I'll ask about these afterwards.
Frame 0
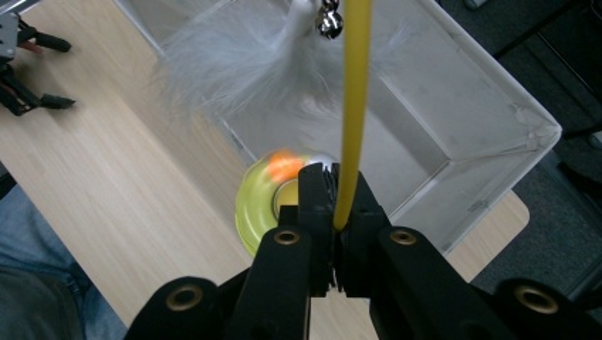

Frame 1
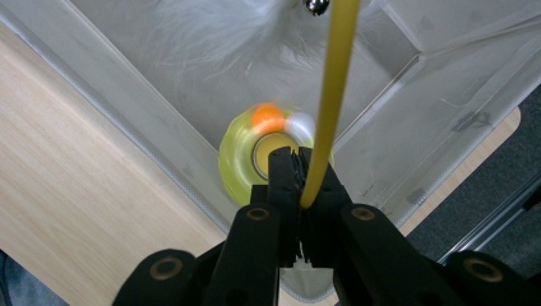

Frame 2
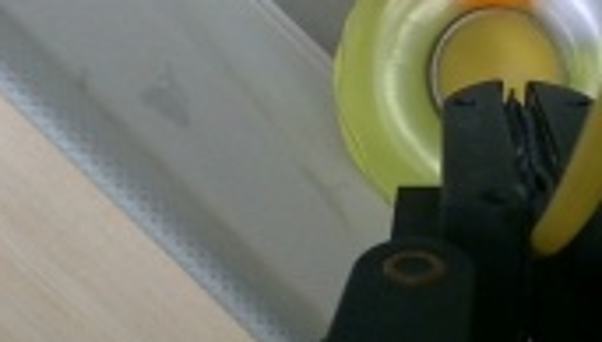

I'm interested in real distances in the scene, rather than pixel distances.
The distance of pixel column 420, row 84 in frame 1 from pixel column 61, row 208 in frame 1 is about 45.5 cm.
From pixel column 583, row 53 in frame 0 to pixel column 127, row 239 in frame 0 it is 183.0 cm.
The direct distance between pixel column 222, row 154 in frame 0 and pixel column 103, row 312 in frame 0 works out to 30.8 cm.
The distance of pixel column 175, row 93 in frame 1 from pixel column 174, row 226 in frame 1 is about 16.9 cm.
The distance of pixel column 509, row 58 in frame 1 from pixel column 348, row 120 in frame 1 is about 17.2 cm.
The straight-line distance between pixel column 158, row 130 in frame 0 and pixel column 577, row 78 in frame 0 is 166.0 cm.
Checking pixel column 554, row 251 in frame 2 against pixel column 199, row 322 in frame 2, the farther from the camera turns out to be pixel column 199, row 322 in frame 2.
